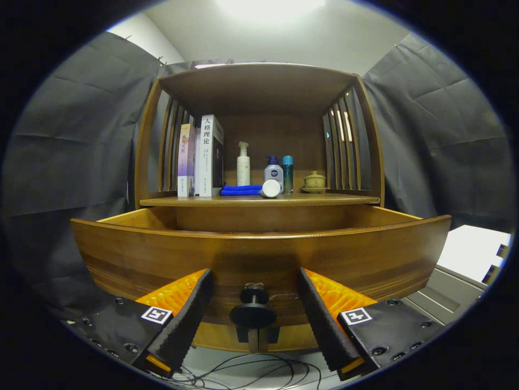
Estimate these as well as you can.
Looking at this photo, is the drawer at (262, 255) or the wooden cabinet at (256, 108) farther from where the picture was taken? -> The wooden cabinet.
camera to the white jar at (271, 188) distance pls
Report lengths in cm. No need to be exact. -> 36 cm.
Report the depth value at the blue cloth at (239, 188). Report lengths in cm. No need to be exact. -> 52 cm.
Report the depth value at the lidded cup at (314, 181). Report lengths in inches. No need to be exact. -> 23 in.
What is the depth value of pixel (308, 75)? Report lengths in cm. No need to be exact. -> 37 cm.
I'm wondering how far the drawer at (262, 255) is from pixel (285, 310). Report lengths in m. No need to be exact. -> 0.08 m.
